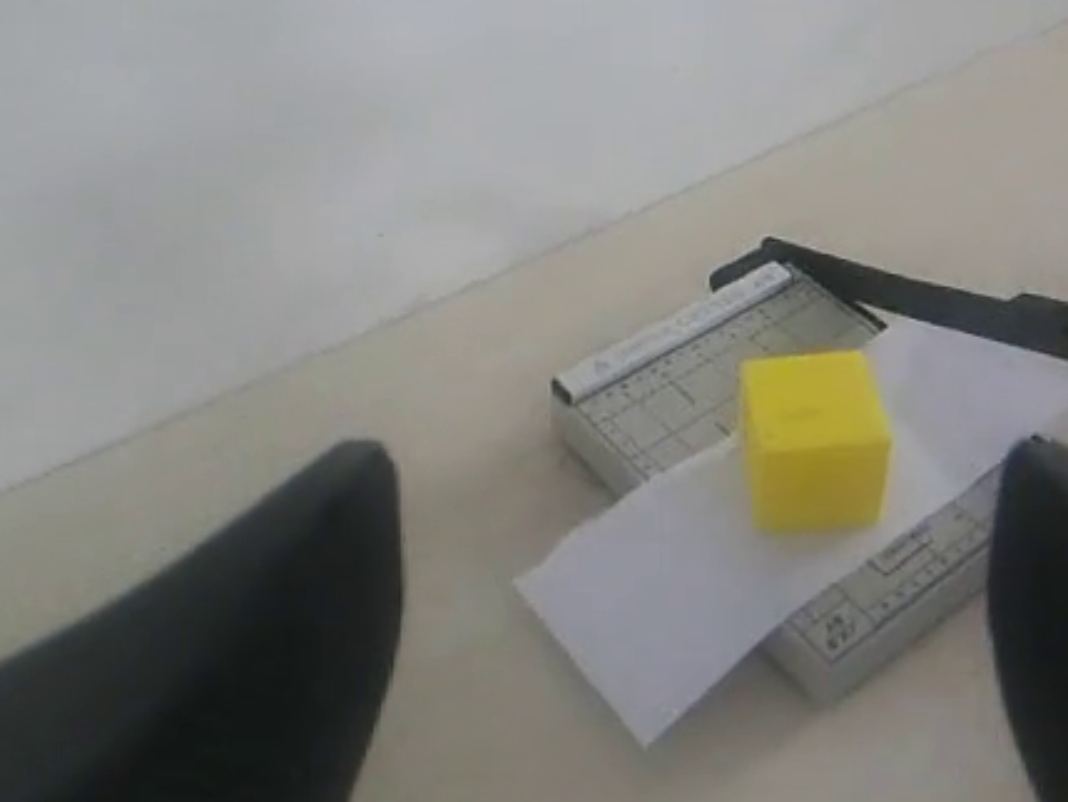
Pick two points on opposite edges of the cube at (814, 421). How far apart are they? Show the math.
True size: about 8.3 cm
Edge pixels: (809, 356), (823, 528)
Size in the image = sqrt((823 - 809)^2 + (528 - 356)^2) = 173 px
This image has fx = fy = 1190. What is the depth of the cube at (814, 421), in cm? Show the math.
Depth = focal length * true size / size in the image = 1190 * 8.3 / 173 = 57.1 cm
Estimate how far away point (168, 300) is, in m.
0.649
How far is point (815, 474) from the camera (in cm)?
56.0
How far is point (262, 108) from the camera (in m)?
0.619
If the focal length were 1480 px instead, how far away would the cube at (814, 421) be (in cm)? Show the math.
Depth = focal length * true size / size in the image = 1480 * 8.3 / 173 = 71.0 cm
